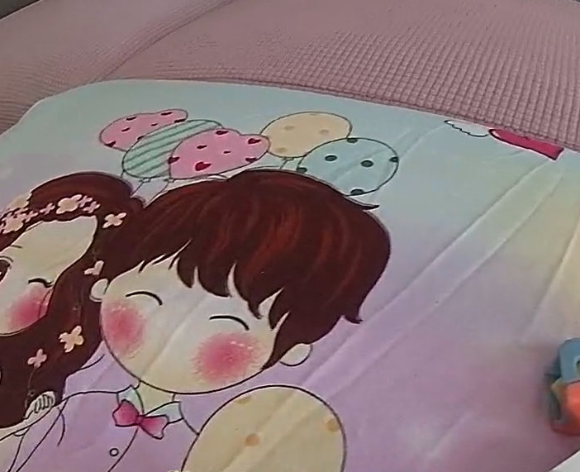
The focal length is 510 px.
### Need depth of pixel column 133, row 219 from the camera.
0.279 m, roughly.

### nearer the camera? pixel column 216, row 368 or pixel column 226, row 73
I'd say pixel column 216, row 368.

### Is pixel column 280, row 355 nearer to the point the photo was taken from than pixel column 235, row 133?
yes

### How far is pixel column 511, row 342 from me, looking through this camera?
Depth: 0.194 m.

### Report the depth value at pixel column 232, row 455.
The camera is 0.179 m from pixel column 232, row 455.

